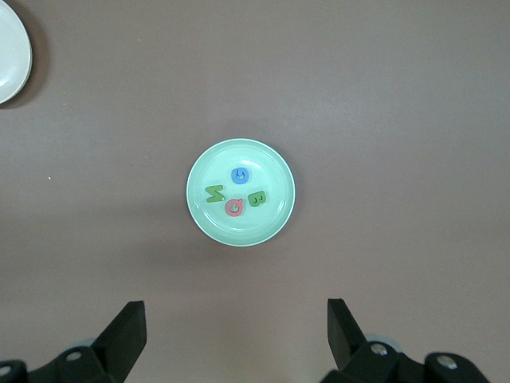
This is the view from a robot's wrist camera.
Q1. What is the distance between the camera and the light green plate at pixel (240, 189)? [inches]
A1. 23.0in or so.

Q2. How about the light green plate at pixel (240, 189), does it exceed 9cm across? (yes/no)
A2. Yes

